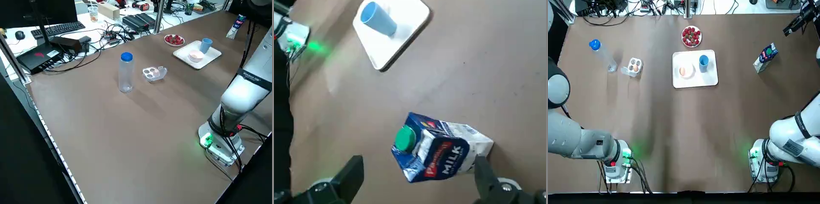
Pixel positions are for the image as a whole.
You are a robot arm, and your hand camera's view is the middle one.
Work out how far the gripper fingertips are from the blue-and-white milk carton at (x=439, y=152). I estimate 9cm.
